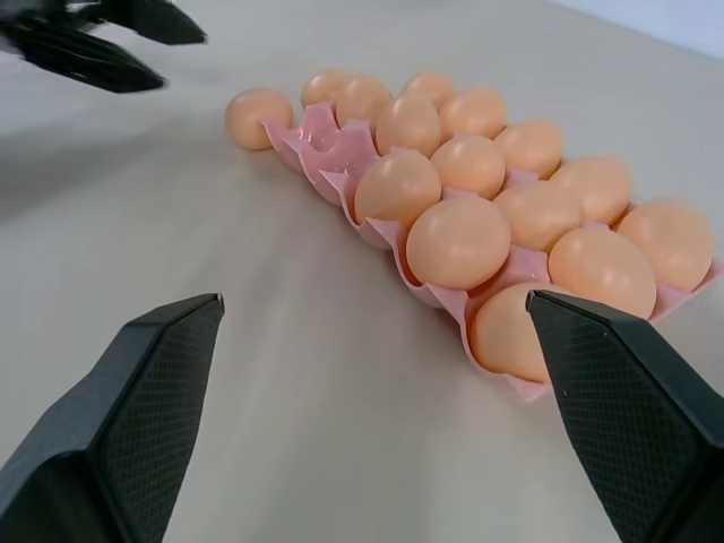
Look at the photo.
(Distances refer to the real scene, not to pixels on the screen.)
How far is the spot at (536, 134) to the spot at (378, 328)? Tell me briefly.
Around 149 mm.
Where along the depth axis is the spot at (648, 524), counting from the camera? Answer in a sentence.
I'd say 63 mm.
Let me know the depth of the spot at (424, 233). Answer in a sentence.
The camera is 188 mm from the spot at (424, 233).
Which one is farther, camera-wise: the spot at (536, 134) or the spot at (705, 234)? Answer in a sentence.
The spot at (536, 134) is further away.
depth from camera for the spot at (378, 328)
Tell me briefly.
Roughly 209 mm.
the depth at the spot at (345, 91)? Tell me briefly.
Estimated at 295 mm.
